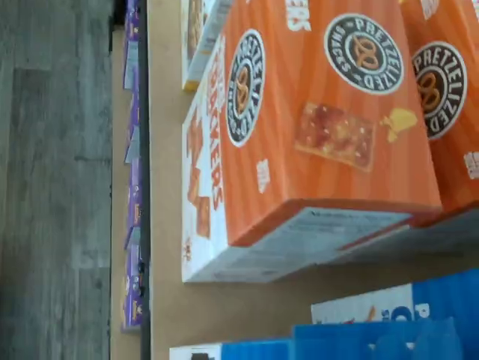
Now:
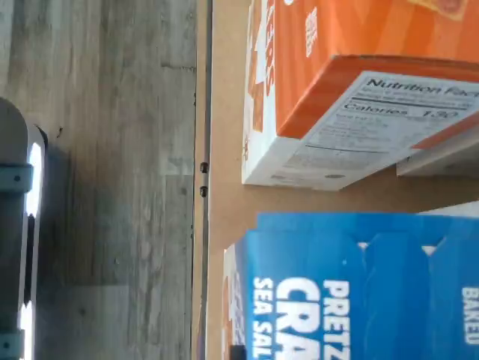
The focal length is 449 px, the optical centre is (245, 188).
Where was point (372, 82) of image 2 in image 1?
[311, 213]
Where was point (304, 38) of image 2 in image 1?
[256, 178]
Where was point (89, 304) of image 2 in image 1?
out of view
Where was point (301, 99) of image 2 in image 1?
[256, 222]
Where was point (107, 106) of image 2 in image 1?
[15, 200]
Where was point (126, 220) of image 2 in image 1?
[34, 320]
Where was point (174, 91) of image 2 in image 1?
[88, 182]
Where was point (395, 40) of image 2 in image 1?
[327, 187]
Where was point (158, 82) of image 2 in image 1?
[71, 175]
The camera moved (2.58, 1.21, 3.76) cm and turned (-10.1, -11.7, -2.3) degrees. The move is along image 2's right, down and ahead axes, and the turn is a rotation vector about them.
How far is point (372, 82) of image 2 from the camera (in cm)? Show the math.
In image 1: (311, 213)
Lens distortion: small
Corrected for the turn = (311, 213) rotated by (10.1, 11.7, 2.3) degrees = (410, 137)
Shift in y = 137 - 82 = 55 px
Pixels from centre = 137 - 188 = -51 px
Depth = (focal length * move down - pixels from centre * move ahead) / shift = (449 * 1.21 - (-51) * 3.76) / 55 = (543.29 - (-191.76)) / 55 = 735.05 / 55 = 13.4 cm
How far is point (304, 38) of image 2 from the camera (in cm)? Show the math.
In image 1: (256, 178)
Lens distortion: small
Corrected for the turn = (256, 178) rotated by (10.1, 11.7, 2.3) degrees = (353, 98)
Shift in y = 98 - 38 = 60 px
Pixels from centre = 98 - 188 = -90 px
Depth = (focal length * move down - pixels from centre * move ahead) / shift = (449 * 1.21 - (-90) * 3.76) / 60 = (543.29 - (-338.4)) / 60 = 881.69 / 60 = 14.7 cm
